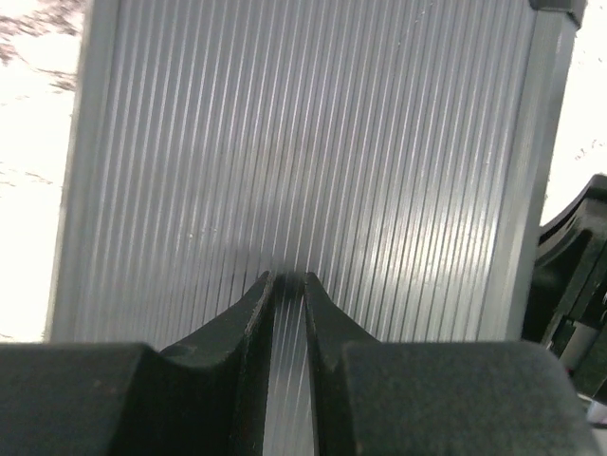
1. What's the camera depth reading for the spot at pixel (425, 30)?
The distance from the camera to the spot at pixel (425, 30) is 5.4 inches.
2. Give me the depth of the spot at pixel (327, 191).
The photo places the spot at pixel (327, 191) at a depth of 5.7 inches.
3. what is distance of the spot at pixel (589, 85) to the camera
The spot at pixel (589, 85) has a depth from the camera of 17.6 inches.
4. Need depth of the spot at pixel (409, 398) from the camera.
The distance between the lens and the spot at pixel (409, 398) is 1.2 inches.
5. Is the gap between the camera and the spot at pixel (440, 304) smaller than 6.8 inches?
yes
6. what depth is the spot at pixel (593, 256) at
The distance from the camera to the spot at pixel (593, 256) comes out to 6.0 inches.
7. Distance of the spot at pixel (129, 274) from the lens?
The spot at pixel (129, 274) lies at roughly 5.5 inches from the camera.
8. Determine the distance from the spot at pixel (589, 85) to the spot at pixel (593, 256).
The spot at pixel (589, 85) and the spot at pixel (593, 256) are 16.4 inches apart.
